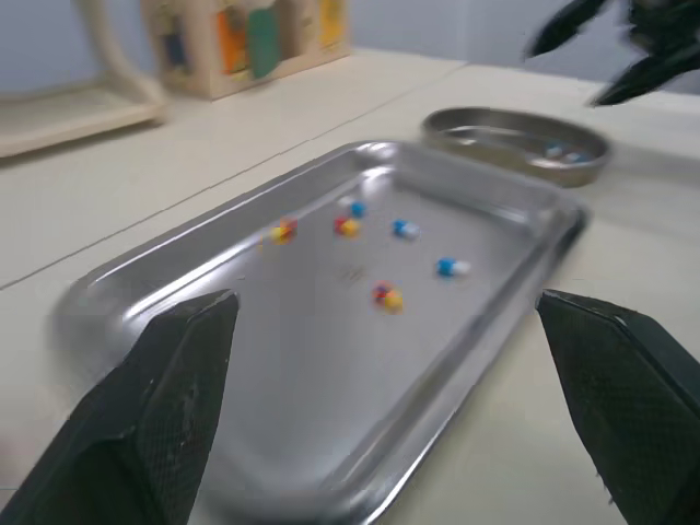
How far off is the surface at x=280, y=66 from whoever took this picture, in millimeters? Just the number.
=> 636
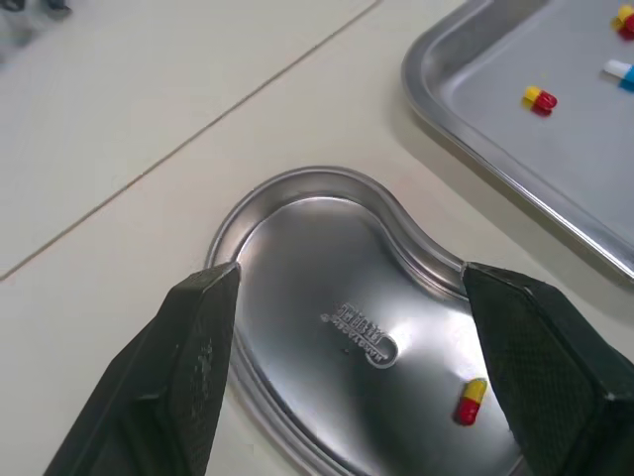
How far off is the surface at x=387, y=197 from whoever took this picture, in millimeters? Just the number.
=> 192
